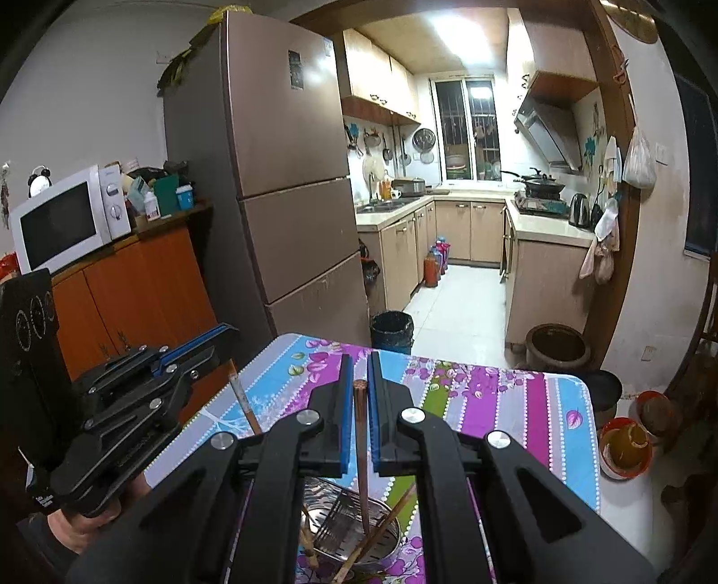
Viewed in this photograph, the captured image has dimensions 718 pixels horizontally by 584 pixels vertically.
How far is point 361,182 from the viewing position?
243.4 cm

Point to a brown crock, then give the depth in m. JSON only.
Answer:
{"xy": [557, 346], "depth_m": 1.244}

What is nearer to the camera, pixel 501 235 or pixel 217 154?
pixel 217 154

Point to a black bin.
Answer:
[391, 331]

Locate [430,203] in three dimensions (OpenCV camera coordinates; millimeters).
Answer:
(708, -949, 2631)

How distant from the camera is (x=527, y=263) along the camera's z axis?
4.166 feet

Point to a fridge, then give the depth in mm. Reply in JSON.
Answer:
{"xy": [287, 157], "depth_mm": 812}

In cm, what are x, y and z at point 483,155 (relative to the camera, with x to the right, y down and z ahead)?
(148.1, -170.1, 275.1)

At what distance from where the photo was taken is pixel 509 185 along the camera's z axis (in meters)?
2.692

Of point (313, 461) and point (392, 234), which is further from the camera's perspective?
point (392, 234)

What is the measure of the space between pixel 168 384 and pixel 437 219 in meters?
3.010

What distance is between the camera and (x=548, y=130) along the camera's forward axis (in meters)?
1.295

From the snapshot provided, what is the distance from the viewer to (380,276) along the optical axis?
1760 millimetres

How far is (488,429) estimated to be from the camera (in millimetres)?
395

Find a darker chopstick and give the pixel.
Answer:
(361,449)

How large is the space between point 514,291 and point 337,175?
3.693 ft

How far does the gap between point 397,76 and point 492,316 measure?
94.29 inches

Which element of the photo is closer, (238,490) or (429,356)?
(238,490)

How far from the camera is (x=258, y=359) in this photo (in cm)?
65.5

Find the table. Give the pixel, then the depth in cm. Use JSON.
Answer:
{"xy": [515, 404], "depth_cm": 42.7}

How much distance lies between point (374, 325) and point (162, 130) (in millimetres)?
1603

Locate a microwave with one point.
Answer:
[67, 215]

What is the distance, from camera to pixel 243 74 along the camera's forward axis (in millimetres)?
574
